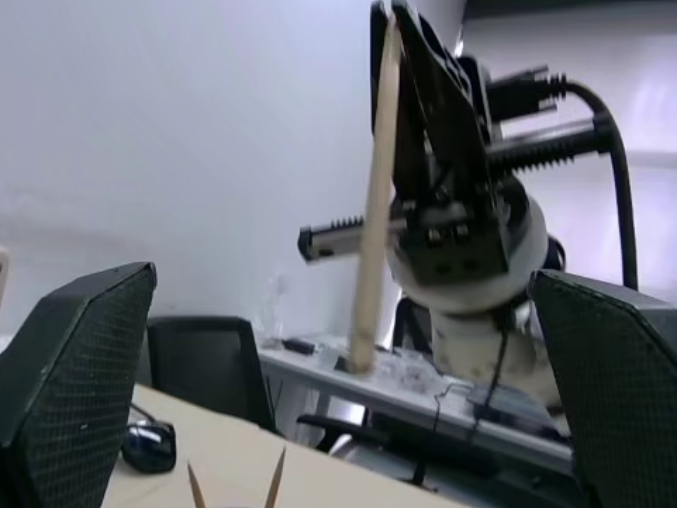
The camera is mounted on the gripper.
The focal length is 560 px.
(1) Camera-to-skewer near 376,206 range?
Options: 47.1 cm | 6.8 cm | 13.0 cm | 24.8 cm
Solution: 13.0 cm
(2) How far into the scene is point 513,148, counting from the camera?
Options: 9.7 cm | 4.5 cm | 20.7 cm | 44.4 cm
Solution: 20.7 cm
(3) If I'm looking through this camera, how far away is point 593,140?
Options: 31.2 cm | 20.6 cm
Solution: 20.6 cm
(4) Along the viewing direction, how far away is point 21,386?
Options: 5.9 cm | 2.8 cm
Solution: 5.9 cm
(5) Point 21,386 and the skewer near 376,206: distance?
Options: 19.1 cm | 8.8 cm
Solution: 8.8 cm
